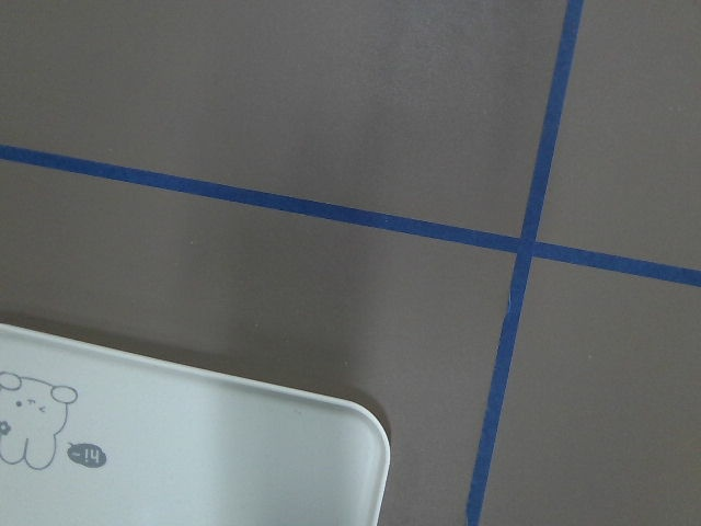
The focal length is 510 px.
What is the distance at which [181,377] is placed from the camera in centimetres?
34.5

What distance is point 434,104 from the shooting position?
13.18 inches

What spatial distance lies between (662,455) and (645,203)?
0.544 ft

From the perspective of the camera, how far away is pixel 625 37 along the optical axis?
0.326 metres

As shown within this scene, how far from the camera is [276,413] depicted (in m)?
0.342

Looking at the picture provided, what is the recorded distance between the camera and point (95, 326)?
1.154ft

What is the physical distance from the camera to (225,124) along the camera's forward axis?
343mm

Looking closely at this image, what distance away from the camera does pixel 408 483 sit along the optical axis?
0.341m

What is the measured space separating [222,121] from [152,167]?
58 mm

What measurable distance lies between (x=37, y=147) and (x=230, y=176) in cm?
13.9

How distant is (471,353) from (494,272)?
0.056 m

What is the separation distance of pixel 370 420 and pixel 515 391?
0.098 metres

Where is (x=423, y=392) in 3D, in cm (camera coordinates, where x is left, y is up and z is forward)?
(-4.9, -8.8, 33.9)

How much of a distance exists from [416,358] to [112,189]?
0.239 meters

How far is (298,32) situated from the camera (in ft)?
1.113

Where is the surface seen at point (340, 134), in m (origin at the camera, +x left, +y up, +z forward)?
(0.007, 0.085, 0.339)

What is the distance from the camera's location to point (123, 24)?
34.7cm

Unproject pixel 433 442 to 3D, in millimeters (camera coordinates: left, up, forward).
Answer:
(-55, -122, 339)
